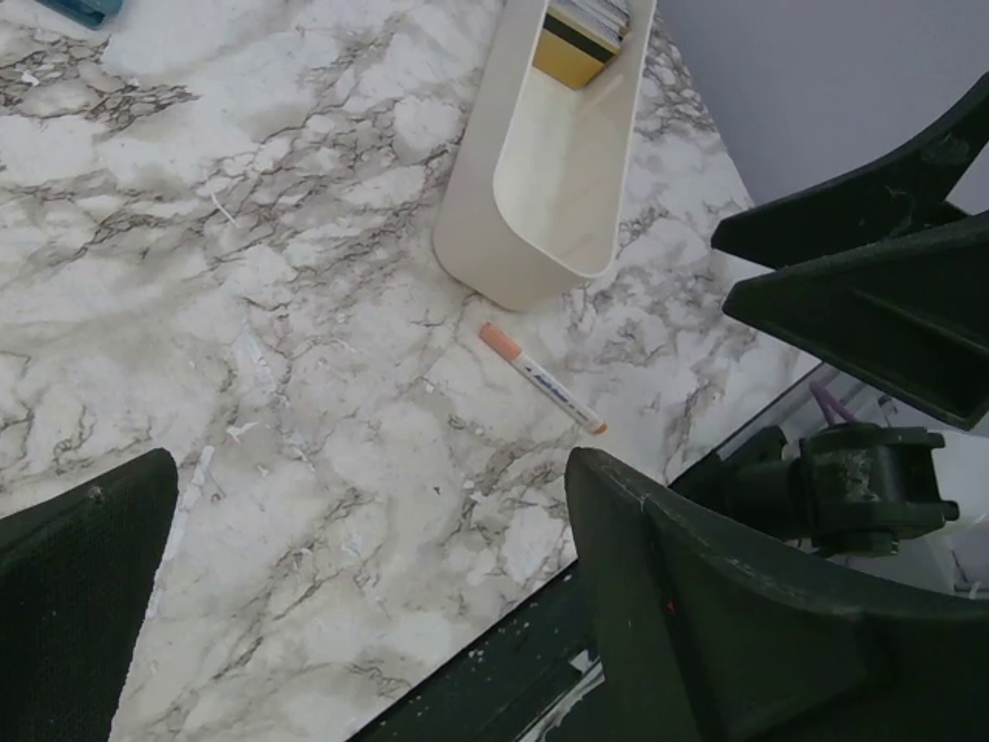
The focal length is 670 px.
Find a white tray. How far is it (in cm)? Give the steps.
Position in the image: (530, 186)
Edge pixels: (464, 136), (628, 162)
Apparent size = sqrt((628 - 464)^2 + (162 - 136)^2) = 166 px
Physical size: about 12.1 cm
Depth = focal length * physical size / apparent size = 670 * 12.1 / 166 = 48.8 cm
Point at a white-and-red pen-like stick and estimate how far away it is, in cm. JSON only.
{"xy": [541, 377], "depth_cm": 48.2}
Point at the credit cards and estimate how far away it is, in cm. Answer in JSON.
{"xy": [581, 44], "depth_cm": 55.1}
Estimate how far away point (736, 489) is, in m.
0.532
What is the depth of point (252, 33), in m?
0.444
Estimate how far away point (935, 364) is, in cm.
21.3
